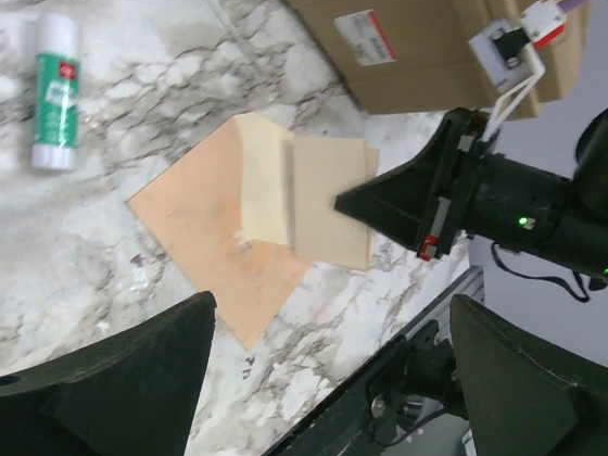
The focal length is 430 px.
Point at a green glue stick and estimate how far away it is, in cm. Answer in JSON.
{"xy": [59, 33], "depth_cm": 22.3}
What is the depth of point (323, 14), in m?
0.366
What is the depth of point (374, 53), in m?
0.387
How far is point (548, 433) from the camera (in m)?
0.076
